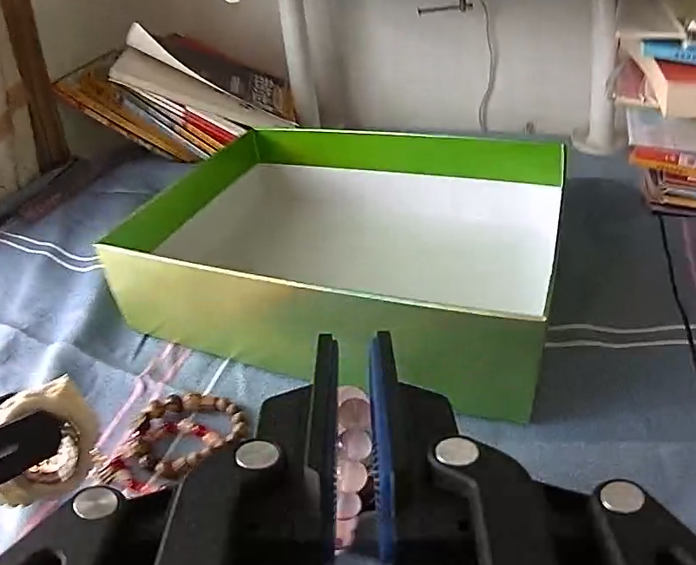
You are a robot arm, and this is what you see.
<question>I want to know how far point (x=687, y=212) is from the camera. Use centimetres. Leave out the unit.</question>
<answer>38.1</answer>
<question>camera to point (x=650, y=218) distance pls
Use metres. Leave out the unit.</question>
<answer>0.386</answer>
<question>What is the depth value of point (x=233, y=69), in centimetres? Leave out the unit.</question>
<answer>62.6</answer>
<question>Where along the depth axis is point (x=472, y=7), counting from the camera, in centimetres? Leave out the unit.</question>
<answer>51.2</answer>
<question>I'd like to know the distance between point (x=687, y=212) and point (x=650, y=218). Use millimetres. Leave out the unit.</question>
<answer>38</answer>
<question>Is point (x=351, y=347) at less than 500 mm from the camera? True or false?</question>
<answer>true</answer>
